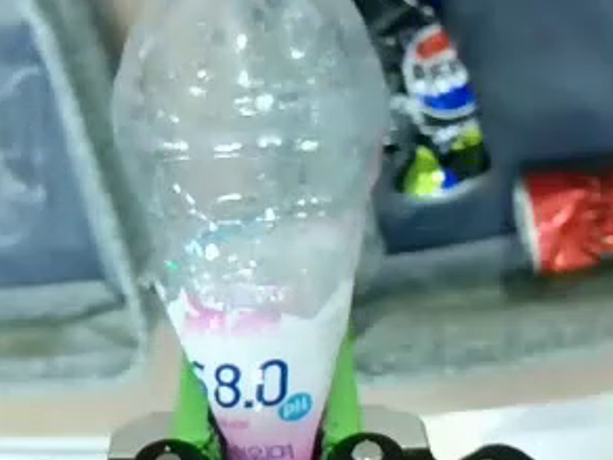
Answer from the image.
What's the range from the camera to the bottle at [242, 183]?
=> 109 mm
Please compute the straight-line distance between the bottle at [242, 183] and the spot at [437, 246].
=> 321 mm
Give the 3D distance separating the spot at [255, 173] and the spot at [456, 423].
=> 597 mm
